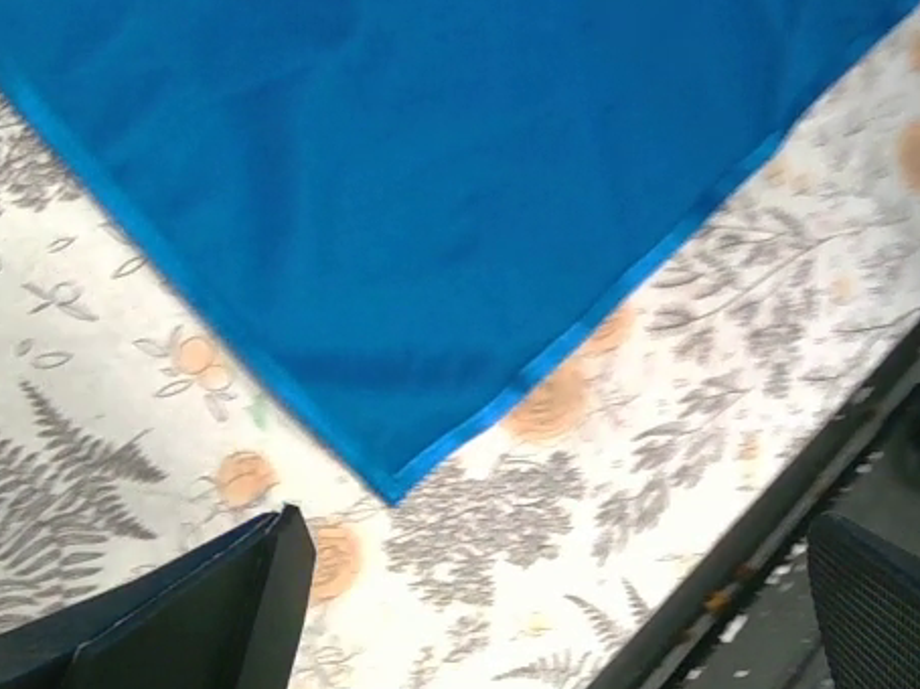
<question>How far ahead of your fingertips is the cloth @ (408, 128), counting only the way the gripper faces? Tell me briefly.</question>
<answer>It's 8.0 inches.</answer>
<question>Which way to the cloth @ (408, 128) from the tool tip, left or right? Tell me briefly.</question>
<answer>Left, judging by the image.</answer>
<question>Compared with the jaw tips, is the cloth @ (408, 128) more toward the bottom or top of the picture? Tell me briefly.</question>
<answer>The cloth @ (408, 128) is closer to the top edge than the jaw tips.</answer>
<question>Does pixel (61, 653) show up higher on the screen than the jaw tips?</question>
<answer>No.</answer>
